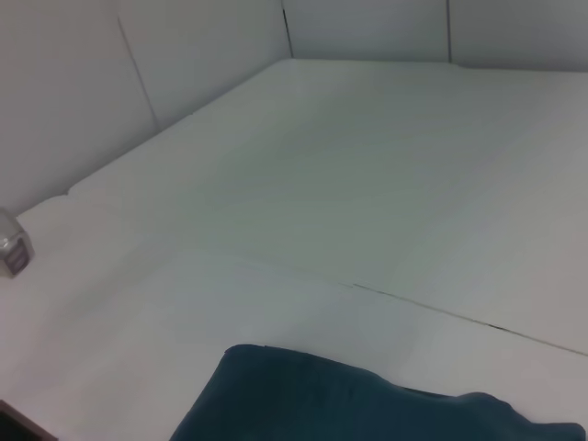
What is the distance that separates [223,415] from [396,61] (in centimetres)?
79.3

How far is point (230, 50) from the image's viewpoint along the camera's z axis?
111.8 cm

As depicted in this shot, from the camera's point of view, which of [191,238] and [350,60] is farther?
[350,60]

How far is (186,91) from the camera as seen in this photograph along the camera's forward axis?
3.470ft

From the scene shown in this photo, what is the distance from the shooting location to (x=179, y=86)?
104.1 cm

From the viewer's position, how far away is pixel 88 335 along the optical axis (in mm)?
589

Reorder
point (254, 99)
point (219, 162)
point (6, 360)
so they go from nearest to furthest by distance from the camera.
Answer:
point (6, 360)
point (219, 162)
point (254, 99)

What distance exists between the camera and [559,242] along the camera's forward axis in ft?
1.832

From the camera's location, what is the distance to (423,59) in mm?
1019

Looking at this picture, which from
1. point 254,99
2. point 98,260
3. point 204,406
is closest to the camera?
point 204,406

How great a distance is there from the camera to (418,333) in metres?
0.496

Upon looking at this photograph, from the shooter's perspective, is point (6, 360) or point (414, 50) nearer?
point (6, 360)

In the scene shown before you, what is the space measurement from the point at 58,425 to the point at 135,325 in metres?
0.123

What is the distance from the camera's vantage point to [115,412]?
494 mm

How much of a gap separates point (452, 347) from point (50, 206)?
0.658 meters

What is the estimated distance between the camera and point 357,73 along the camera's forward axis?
1.049 metres

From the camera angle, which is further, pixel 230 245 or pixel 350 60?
pixel 350 60

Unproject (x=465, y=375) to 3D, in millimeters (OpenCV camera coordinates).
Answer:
(133, 123, 450)

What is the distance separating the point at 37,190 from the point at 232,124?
34.3 centimetres

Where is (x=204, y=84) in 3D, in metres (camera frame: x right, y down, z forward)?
(-0.186, -0.269, 1.089)

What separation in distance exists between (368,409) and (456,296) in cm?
14.8

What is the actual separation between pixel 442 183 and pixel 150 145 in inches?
21.52

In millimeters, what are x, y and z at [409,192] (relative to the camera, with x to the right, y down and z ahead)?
(135, -37, 689)
